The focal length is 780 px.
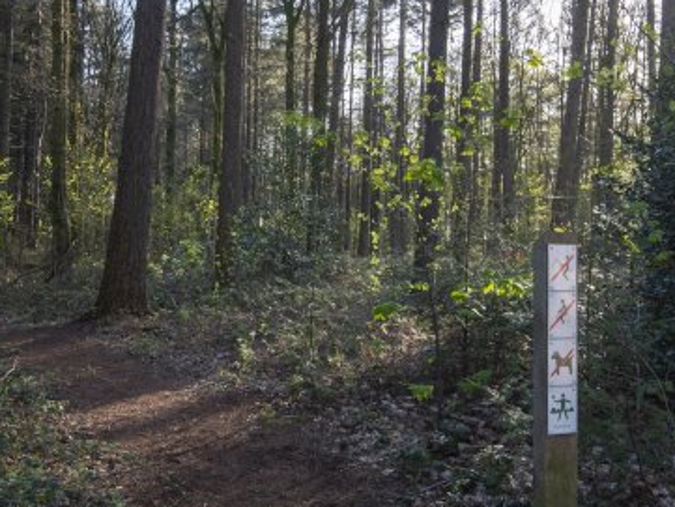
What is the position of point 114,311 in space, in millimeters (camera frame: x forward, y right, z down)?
(11581, -3296, 853)

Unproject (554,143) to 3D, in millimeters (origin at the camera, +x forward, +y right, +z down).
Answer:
(37371, 10390, -5303)

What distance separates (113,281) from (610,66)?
8132mm

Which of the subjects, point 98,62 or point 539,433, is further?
point 98,62

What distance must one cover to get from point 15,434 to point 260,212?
9900mm

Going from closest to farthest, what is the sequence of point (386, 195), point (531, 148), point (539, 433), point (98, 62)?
point (539, 433), point (386, 195), point (98, 62), point (531, 148)

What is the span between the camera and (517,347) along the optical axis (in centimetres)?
709

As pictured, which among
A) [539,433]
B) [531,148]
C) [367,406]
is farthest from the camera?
[531,148]

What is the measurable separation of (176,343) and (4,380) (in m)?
3.50

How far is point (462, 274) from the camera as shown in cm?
731

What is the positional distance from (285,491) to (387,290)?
14.2 feet

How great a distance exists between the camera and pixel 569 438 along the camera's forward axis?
11.8 feet

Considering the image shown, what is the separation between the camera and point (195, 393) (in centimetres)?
808

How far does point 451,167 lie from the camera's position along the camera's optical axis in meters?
8.89

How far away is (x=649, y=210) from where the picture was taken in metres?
6.60

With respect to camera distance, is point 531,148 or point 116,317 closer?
point 116,317

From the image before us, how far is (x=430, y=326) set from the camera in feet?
25.8

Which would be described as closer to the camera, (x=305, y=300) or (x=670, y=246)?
(x=670, y=246)

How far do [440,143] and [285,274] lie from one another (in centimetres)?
377

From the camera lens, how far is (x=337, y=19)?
19.0 meters

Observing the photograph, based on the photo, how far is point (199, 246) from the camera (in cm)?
1612

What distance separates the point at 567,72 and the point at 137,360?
20.1 feet

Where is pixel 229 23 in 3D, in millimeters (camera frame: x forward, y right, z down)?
(14073, -1964, -4168)
